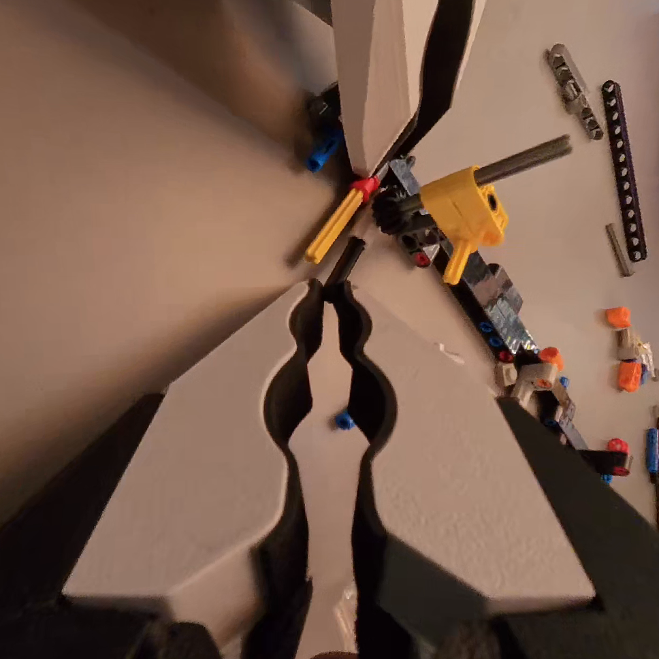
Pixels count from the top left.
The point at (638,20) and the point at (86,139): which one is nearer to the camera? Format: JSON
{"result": "point at (86,139)"}

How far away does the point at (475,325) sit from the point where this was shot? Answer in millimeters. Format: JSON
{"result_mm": 205}

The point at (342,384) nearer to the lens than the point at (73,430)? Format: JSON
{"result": false}

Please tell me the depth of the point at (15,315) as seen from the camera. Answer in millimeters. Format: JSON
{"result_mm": 105}

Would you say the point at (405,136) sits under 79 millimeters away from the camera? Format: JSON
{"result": false}

